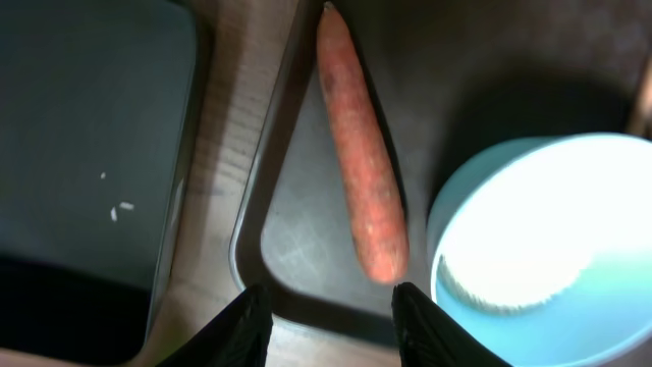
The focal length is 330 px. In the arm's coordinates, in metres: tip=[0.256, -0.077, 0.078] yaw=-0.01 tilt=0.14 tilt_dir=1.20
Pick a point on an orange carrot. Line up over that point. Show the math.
Orange carrot: pixel (365, 166)
Where the gripper would land: (319, 194)
Gap right in the image ≈ 0.020 m
Gap up in the image ≈ 0.022 m
Image right, in the arm's axes = (cos(yaw), sin(yaw)) = (cos(-0.01), sin(-0.01)) = (1.000, -0.010)
Image up, in the arm's axes = (-sin(yaw), cos(yaw)) = (0.010, 1.000)
Move = gap right · image right + gap up · image up = 0.020 · (1.000, -0.010) + 0.022 · (0.010, 1.000) = (0.020, 0.022) m
Goal = tip + move = (0.256, -0.077) + (0.020, 0.022) = (0.276, -0.055) m
Length of the move = √(0.020² + 0.022²) = 0.030 m
Lined up to begin with (within 0.02 m)? 0.030 ≥ 0.02, so no
